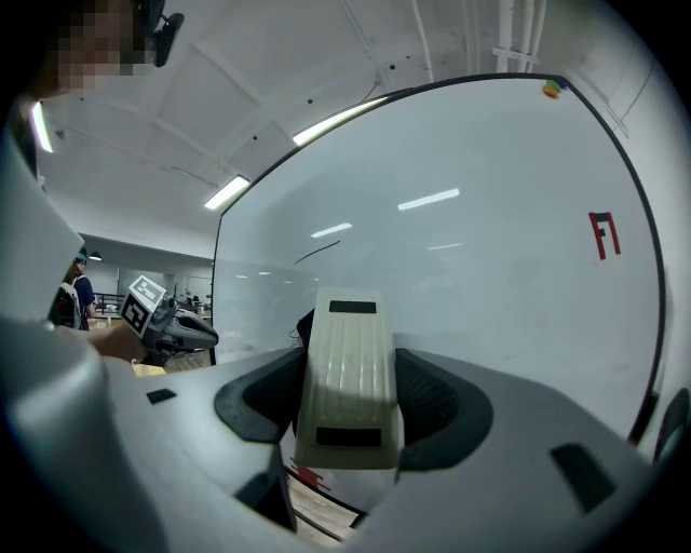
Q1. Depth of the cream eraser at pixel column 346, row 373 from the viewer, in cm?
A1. 8.3 cm

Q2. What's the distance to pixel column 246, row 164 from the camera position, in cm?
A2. 268.9 cm

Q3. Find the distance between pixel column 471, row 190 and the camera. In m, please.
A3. 0.162 m

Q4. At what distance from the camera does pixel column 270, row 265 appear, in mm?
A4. 350 mm

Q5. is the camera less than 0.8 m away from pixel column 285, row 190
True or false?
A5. True

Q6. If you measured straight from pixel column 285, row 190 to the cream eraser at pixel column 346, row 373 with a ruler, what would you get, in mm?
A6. 404 mm

